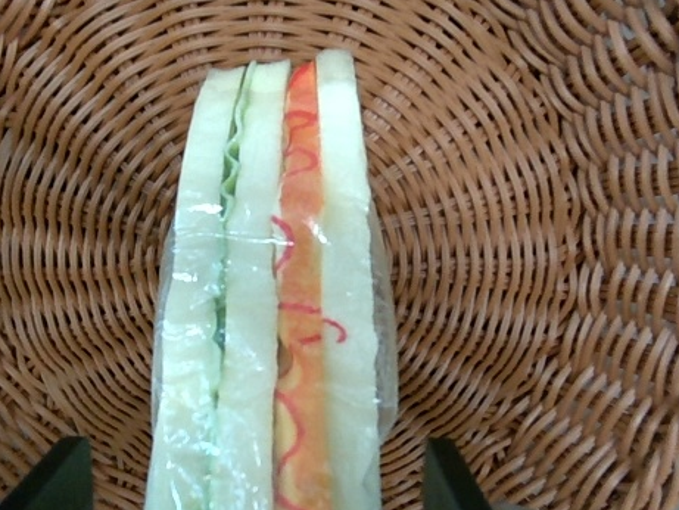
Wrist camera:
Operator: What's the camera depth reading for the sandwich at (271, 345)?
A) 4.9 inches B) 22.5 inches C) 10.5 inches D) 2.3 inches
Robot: A)
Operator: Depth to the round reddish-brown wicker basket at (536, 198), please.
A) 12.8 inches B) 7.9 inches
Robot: B)
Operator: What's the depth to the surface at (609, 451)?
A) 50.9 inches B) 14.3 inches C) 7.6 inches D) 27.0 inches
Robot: C)
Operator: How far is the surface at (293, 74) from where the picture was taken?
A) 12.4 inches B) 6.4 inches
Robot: B)
